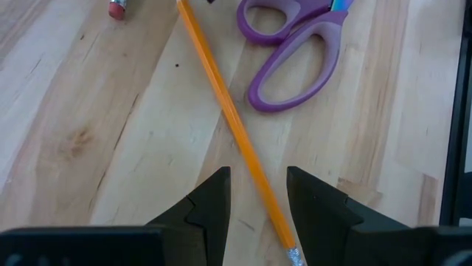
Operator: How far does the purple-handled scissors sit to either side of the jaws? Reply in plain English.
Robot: Relative to the jaws, the side-to-side position of the purple-handled scissors is 5.3 centimeters to the right.
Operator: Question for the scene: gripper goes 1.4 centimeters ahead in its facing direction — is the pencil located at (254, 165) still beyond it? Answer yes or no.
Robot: Yes.
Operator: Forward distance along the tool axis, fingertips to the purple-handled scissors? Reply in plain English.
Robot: Only counting the approach direction, the purple-handled scissors are forward of the fingertip plane by 9.3 centimeters.
